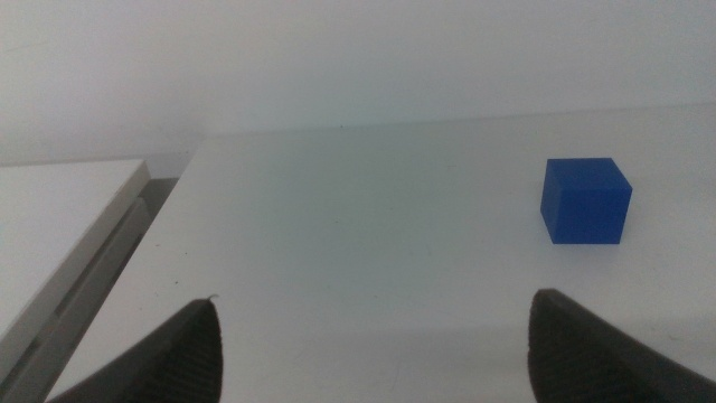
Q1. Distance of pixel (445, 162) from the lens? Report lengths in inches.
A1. 21.2

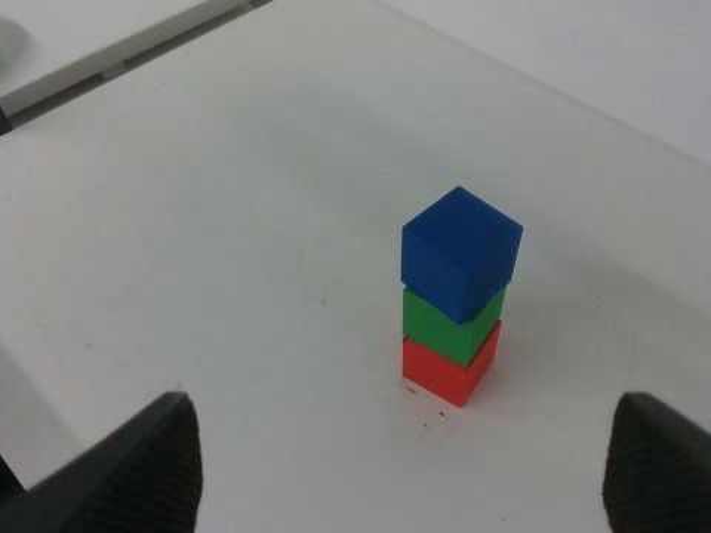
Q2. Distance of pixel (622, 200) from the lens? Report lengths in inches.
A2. 24.4

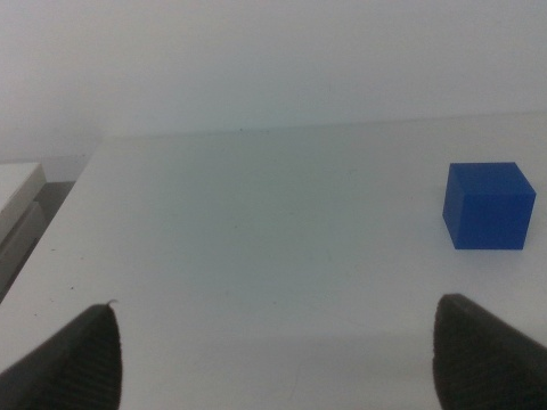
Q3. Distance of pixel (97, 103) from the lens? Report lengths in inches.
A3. 24.4

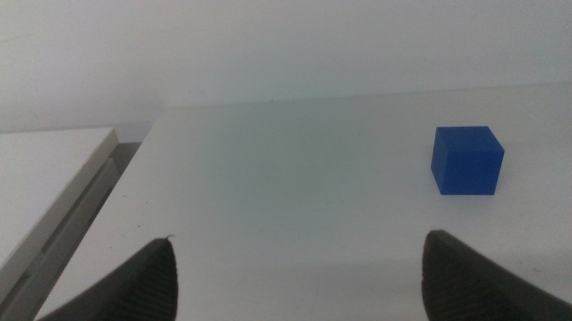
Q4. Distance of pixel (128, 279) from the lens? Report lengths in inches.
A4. 3.6

